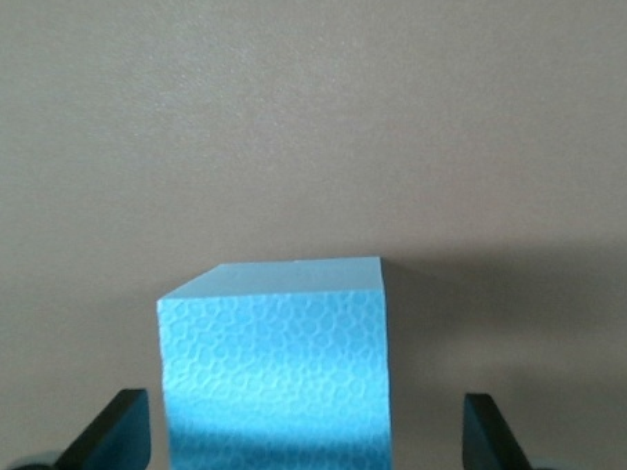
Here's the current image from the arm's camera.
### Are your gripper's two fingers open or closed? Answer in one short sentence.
The fingers are open, with a wide gap between them.

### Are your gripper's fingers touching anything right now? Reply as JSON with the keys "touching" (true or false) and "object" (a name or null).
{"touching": false, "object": null}

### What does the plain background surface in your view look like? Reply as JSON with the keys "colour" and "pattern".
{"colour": "greyish beige", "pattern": "none"}

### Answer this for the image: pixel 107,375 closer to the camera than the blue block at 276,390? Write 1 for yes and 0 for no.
0

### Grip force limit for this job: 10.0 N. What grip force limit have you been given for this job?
10.0 N

